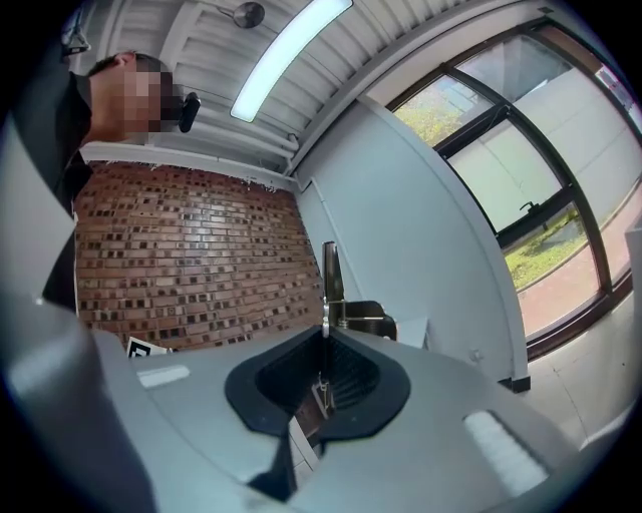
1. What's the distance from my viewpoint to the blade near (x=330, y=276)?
Around 0.147 m.
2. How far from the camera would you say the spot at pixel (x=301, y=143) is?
It's roughly 1.586 m from the lens.
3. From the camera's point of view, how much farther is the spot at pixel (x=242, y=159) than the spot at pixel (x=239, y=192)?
I'd say 0.227 m.
